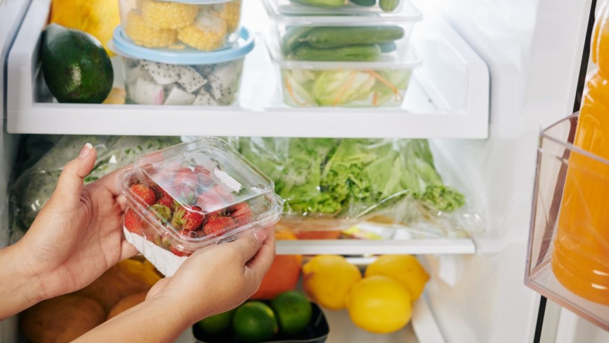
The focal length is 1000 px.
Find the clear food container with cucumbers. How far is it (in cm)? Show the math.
Position in the image: (344, 61)
Edge pixels: (272, 57), (419, 64)
Size in the image = sqrt((419 - 272)^2 + (64 - 57)^2) = 147 px
Physical size: about 17.5 cm
Depth = focal length * physical size / size in the image = 1000 * 17.5 / 147 = 119.0 cm
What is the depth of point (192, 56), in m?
1.127
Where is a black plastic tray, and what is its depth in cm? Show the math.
Position in the image: (304, 337)
Edge pixels: (195, 338), (329, 327)
Size in the image = sqrt((329 - 195)^2 + (338 - 327)^2) = 134 px
Physical size: about 17.9 cm
Depth = focal length * physical size / size in the image = 1000 * 17.9 / 134 = 133.6 cm
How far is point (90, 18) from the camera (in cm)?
124.3
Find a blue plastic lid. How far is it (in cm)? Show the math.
Position in the image: (184, 53)
Edge pixels: (111, 48), (250, 50)
Size in the image = sqrt((250 - 111)^2 + (50 - 48)^2) = 139 px
Physical size: about 15.8 cm
Depth = focal length * physical size / size in the image = 1000 * 15.8 / 139 = 113.7 cm
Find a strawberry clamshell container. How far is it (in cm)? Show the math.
Position in the image: (194, 200)
Edge pixels: (125, 216), (272, 183)
Size in the image = sqrt((272 - 125)^2 + (216 - 183)^2) = 151 px
Physical size: about 15.1 cm
Depth = focal length * physical size / size in the image = 1000 * 15.1 / 151 = 100.0 cm
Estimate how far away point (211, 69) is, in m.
1.159
